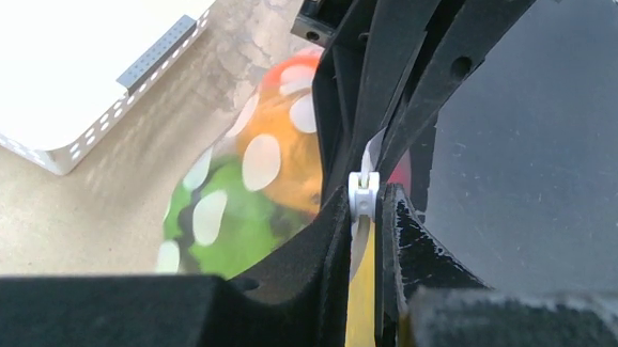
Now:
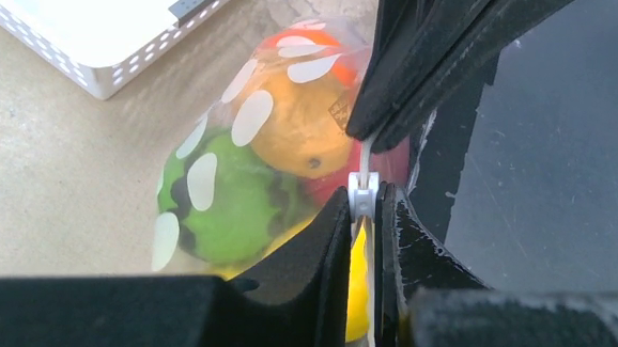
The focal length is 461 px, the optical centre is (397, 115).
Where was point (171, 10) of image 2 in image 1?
[119, 81]
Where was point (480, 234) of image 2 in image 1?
[454, 246]
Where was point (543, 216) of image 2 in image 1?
[513, 218]
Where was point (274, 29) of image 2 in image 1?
[228, 78]
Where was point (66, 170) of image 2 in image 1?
[35, 250]
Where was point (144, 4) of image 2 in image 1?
[94, 74]
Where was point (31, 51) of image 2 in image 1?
out of view
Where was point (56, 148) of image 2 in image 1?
[21, 231]
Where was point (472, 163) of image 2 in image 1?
[437, 179]
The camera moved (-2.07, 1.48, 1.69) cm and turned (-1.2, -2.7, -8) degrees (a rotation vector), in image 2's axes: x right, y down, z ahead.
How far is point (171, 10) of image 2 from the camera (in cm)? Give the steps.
In image 1: (119, 81)
Lens distortion: small
Without the rotation = (119, 81) rotated by (1.2, 2.7, 8) degrees = (155, 36)
Shift in y = 36 - 10 = 26 px
Pixels from centre = 36 - 115 = -79 px
Depth = (focal length · move down - pixels from centre · move ahead) / shift = (461 · 1.48 - (-79) · 1.69) / 26 = (682.28 - (-133.51)) / 26 = 815.79 / 26 = 31.4 cm
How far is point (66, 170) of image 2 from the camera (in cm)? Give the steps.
In image 1: (35, 250)
Lens distortion: too large to triangulate
Depth by eye ≈ 32.2 cm
